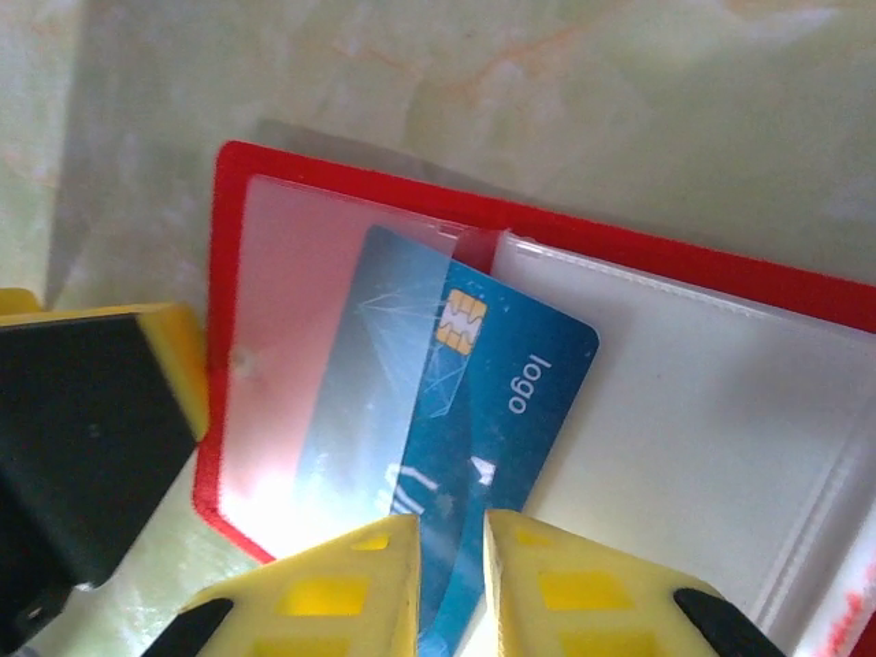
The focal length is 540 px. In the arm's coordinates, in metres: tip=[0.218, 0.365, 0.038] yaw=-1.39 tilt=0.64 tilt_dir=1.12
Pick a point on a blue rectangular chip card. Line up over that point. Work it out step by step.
Blue rectangular chip card: at (479, 383)
Going straight down, the gripper lands at: (497, 501)
Error right in the image: about -0.003 m
Error up in the image: about 0.024 m
Image right, in the arm's axes = (cos(yaw), sin(yaw)) = (cos(-1.39), sin(-1.39)) = (0.180, -0.984)
Image up, in the arm's axes = (-sin(yaw), cos(yaw)) = (0.984, 0.180)
Move = error right * image right + error up * image up = -0.003 * (0.180, -0.984) + 0.024 * (0.984, 0.180) = (0.023, 0.007) m
Goal = tip + move = (0.218, 0.365) + (0.023, 0.007) = (0.241, 0.372) m
Length of the move = sqrt(0.023^2 + 0.007^2) = 0.024 m
Lined up to begin with (within 0.02 m)? 0.024 >= 0.02, so no
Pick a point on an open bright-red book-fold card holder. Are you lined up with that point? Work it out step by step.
Open bright-red book-fold card holder: at (229, 274)
Going straight down, the gripper lands at: (497, 501)
Error right in the image: about -0.078 m
Error up in the image: about 0.049 m
Image right, in the arm's axes = (cos(yaw), sin(yaw)) = (cos(-1.39), sin(-1.39)) = (0.180, -0.984)
Image up, in the arm's axes = (-sin(yaw), cos(yaw)) = (0.984, 0.180)
Move = error right * image right + error up * image up = -0.078 * (0.180, -0.984) + 0.049 * (0.984, 0.180) = (0.034, 0.086) m
Goal = tip + move = (0.218, 0.365) + (0.034, 0.086) = (0.252, 0.451) m
Length of the move = sqrt(0.034^2 + 0.086^2) = 0.092 m
Lined up (within 0.02 m)? 0.092 >= 0.02, so no
